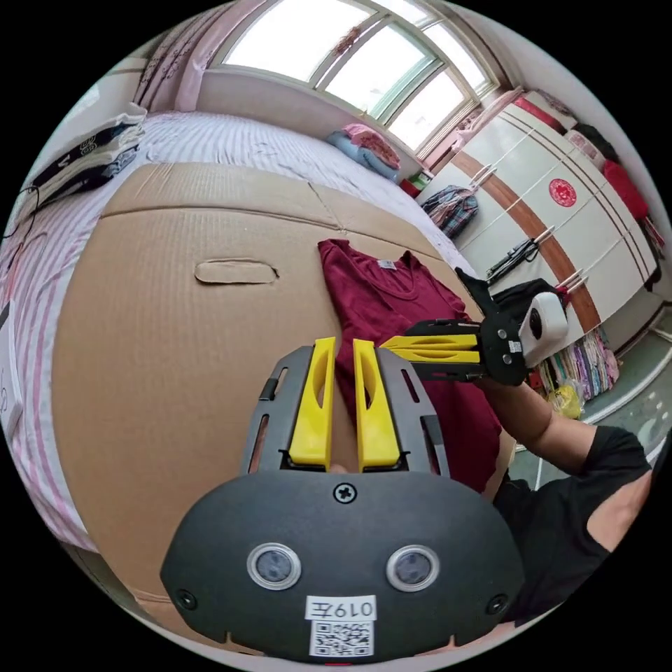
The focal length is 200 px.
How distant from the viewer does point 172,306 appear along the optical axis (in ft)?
0.706

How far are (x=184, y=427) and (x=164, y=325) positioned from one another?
5.25 inches

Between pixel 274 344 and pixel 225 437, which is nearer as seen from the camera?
pixel 225 437

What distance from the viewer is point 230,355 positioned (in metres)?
0.236

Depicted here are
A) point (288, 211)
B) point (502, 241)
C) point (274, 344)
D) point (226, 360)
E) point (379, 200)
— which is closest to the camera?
point (226, 360)

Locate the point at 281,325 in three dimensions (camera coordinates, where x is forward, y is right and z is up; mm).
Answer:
(298, -88, 24)

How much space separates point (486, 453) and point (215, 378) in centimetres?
67.3

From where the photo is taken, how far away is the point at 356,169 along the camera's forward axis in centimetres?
142.5

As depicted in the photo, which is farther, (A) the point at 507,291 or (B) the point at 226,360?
(A) the point at 507,291

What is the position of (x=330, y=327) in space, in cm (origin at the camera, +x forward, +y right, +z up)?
(34.7, -1.4, 2.4)

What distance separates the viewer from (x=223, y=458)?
175 millimetres

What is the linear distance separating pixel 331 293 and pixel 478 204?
319.2 cm

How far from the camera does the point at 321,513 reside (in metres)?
0.042

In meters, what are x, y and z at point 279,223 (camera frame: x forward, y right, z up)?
(0.413, -0.141, 0.280)

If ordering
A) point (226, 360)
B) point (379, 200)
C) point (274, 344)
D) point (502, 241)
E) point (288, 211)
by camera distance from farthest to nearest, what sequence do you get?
point (502, 241)
point (379, 200)
point (288, 211)
point (274, 344)
point (226, 360)

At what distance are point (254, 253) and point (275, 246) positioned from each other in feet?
0.181

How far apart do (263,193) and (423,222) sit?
1.605m

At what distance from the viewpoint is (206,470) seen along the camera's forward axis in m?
0.158

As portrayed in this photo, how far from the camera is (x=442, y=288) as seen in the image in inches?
29.46

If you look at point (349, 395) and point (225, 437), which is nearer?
point (225, 437)

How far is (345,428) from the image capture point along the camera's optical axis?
264 millimetres

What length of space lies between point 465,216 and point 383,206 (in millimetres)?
1965

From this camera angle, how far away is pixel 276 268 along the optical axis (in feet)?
1.133
